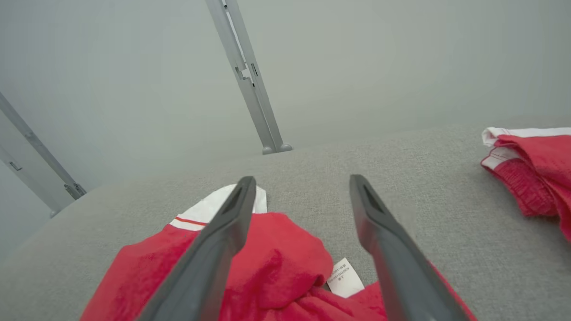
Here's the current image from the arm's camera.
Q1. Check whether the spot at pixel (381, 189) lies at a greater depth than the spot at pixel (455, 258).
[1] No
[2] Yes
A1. 2

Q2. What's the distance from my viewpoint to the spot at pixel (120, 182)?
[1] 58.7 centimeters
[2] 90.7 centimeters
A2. 1

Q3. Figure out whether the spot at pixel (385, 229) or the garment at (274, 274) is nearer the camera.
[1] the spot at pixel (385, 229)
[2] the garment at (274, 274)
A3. 1

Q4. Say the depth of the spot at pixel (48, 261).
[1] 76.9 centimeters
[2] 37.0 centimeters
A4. 2

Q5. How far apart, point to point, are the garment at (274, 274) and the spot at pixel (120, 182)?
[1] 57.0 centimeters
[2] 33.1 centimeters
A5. 1

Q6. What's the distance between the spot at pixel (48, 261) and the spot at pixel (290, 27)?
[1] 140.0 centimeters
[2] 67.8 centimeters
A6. 2

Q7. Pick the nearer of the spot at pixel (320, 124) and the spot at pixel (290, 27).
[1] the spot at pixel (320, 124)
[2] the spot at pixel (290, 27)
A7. 2

